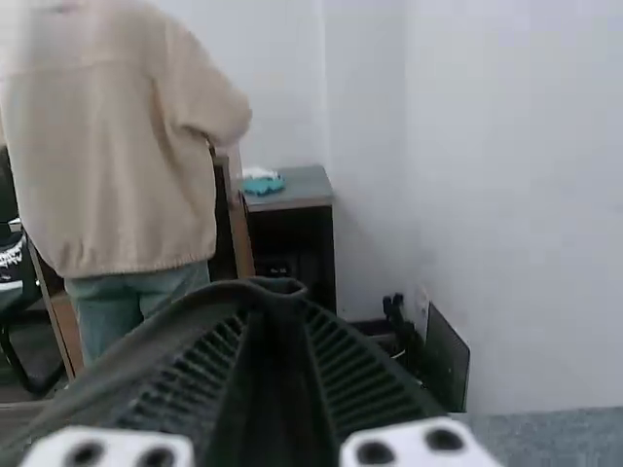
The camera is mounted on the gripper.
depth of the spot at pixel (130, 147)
Roughly 90.2 centimeters.
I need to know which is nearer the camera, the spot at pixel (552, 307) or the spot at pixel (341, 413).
The spot at pixel (341, 413).
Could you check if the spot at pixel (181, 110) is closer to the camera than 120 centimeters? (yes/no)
Yes.
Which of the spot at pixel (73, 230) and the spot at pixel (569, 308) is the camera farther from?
The spot at pixel (73, 230).
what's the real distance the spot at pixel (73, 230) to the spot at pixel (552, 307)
Roughly 99.2 centimeters.
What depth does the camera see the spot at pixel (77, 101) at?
Roughly 87.3 centimeters.
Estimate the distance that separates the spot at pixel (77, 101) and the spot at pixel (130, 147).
Roughly 12.9 centimeters.
